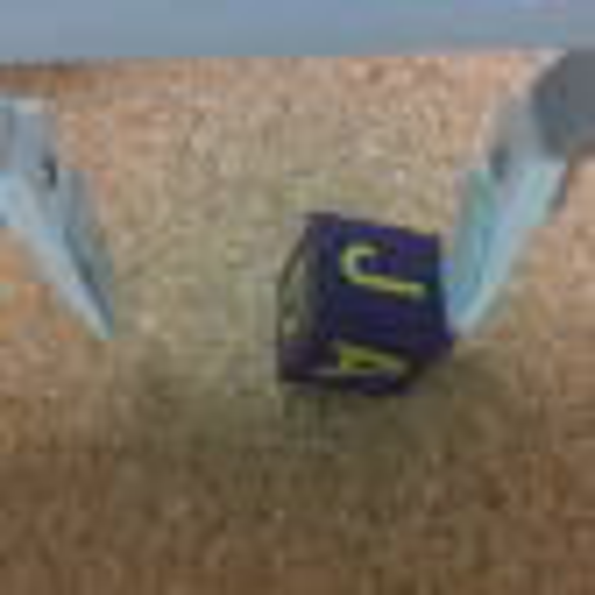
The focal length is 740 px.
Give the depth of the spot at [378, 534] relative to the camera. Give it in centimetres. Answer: 18.6 cm
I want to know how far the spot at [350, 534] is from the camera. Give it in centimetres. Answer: 18.6 cm
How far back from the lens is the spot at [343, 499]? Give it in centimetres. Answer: 19.1 cm
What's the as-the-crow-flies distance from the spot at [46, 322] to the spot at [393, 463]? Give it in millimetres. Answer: 110 mm
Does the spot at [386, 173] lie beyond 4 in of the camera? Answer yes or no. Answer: Yes
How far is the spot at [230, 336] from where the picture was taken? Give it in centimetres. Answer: 21.8 cm
